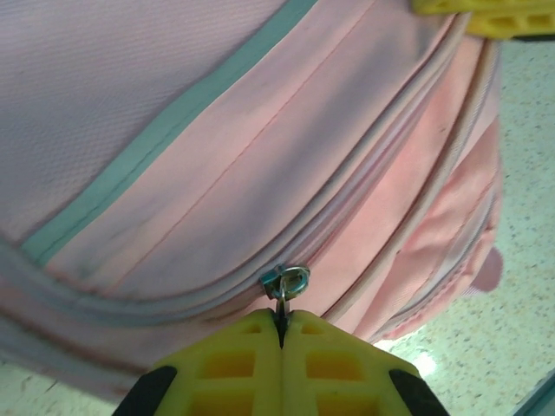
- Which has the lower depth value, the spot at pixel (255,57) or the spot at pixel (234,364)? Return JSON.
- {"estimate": "spot at pixel (234,364)"}
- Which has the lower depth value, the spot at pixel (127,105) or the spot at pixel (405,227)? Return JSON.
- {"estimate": "spot at pixel (127,105)"}
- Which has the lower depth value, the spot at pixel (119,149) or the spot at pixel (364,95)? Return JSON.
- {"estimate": "spot at pixel (119,149)"}
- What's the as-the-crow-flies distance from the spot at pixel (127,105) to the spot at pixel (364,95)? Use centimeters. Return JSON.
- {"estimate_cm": 8.3}
